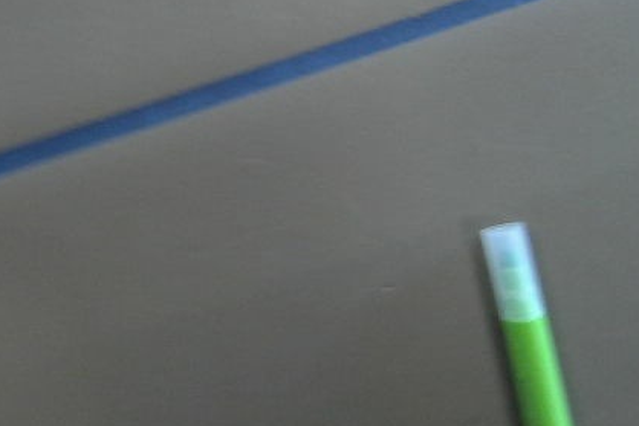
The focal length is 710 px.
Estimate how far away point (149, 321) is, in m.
0.294
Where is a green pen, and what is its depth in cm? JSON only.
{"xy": [538, 380], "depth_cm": 28.7}
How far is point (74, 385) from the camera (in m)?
0.293
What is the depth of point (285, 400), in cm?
29.1
